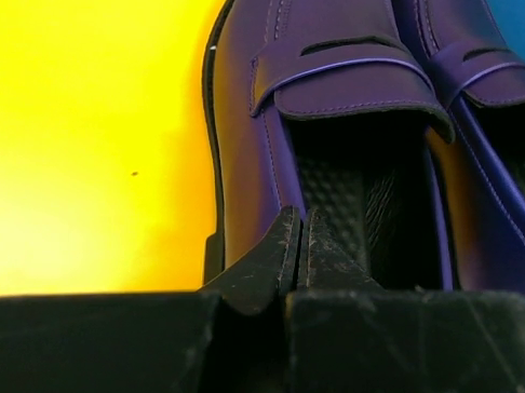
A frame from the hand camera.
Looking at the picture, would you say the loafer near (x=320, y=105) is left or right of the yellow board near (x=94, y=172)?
right

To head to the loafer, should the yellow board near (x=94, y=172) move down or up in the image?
up

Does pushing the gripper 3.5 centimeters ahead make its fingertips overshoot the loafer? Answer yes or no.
no

